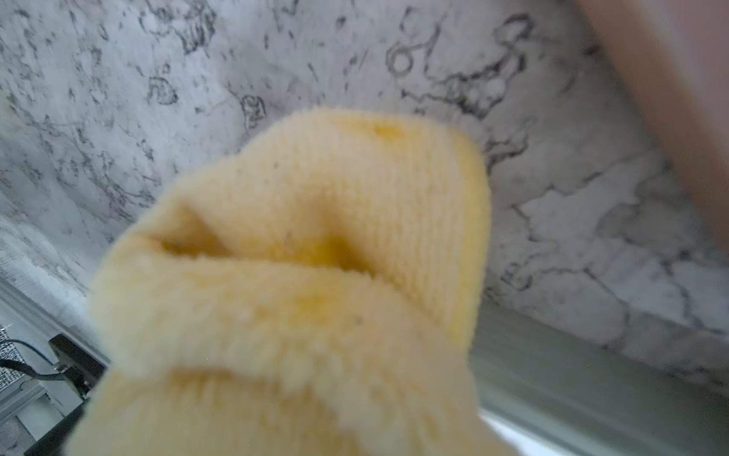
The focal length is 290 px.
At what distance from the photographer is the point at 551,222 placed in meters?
0.072

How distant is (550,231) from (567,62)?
0.035 meters

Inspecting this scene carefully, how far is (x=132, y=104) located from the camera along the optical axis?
0.107m

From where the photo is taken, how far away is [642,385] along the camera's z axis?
7.7 cm

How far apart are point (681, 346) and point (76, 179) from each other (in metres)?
0.247

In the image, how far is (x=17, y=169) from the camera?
0.549 feet

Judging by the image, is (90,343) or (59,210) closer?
(59,210)

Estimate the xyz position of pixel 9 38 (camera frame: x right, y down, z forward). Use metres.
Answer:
(-0.157, -0.078, 0.117)

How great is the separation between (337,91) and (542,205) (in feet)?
0.189

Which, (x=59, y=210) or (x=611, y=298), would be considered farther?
(x=59, y=210)

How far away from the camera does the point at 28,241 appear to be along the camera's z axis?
0.213 metres

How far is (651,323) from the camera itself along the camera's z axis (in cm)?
7.4

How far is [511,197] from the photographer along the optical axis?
7.2 centimetres

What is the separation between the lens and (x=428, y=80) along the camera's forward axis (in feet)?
0.223

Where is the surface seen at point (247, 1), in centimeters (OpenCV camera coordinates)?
(-3.2, -5.7, 7.5)

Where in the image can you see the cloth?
(304, 262)

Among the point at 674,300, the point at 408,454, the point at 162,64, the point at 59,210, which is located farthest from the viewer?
the point at 59,210

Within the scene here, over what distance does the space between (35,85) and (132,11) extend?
84mm
